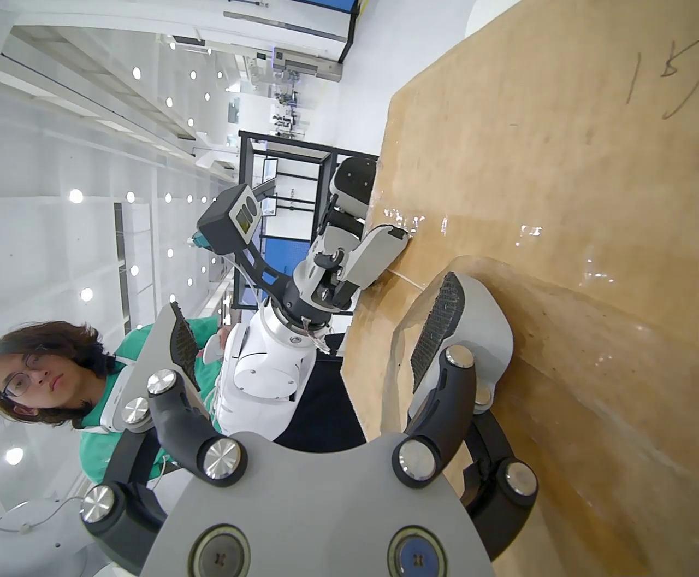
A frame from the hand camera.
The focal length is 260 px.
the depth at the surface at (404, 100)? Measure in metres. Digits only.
0.161
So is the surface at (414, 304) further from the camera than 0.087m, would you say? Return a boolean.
True
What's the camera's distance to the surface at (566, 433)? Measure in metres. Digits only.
0.064
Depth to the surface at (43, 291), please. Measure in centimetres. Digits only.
336.0
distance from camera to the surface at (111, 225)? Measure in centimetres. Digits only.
414.4
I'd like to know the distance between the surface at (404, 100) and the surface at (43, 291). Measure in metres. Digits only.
5.080
